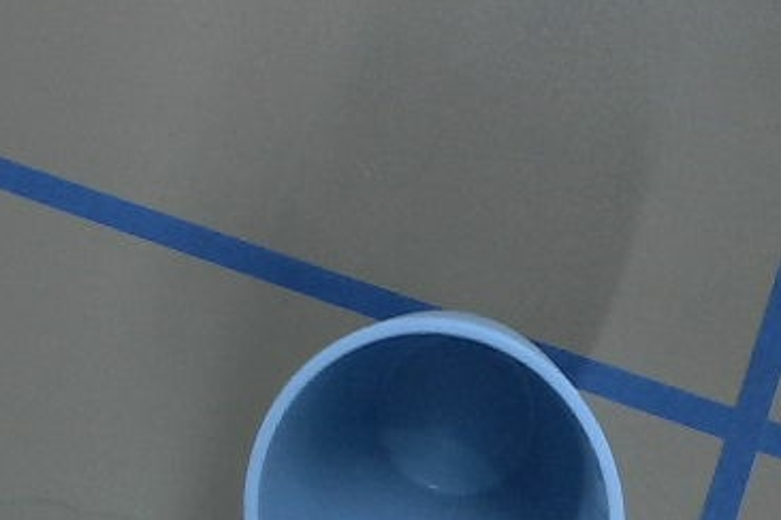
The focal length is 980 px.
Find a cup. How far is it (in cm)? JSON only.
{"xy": [438, 510], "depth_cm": 29.6}
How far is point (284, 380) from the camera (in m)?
0.313
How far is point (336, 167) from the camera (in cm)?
31.6
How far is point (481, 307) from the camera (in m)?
0.309
